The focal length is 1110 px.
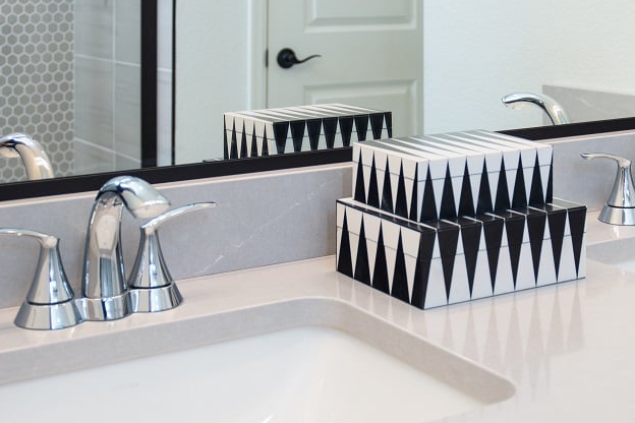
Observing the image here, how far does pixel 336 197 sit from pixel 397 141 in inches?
4.1

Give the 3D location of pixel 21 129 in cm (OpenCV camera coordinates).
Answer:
(-30, -8, 117)

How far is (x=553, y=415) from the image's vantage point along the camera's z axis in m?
0.89

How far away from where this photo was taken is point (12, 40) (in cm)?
116

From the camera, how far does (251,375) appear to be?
1151 millimetres

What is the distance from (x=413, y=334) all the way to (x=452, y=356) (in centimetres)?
7

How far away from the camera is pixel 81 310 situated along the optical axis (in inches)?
44.8

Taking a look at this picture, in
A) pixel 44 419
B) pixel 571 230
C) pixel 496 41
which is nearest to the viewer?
pixel 44 419

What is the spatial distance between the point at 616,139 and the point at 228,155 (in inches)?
23.8

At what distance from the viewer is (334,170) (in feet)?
4.41

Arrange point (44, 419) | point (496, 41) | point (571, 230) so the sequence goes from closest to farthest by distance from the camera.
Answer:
point (44, 419) < point (571, 230) < point (496, 41)

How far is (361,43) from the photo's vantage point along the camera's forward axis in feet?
4.44

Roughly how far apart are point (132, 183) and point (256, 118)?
0.26m

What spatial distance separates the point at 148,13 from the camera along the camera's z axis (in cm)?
122

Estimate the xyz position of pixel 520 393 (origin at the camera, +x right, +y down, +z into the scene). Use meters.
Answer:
(0.17, 0.15, 0.94)

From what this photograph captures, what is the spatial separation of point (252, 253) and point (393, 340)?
0.85ft

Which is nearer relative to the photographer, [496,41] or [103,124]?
[103,124]

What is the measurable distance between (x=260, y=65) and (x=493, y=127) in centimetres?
36

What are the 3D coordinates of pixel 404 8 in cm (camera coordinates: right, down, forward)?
(11, -25, 137)

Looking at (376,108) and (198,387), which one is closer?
(198,387)

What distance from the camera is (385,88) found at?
1384mm

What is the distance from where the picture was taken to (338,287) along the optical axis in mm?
1246

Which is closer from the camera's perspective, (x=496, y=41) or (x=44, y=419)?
(x=44, y=419)
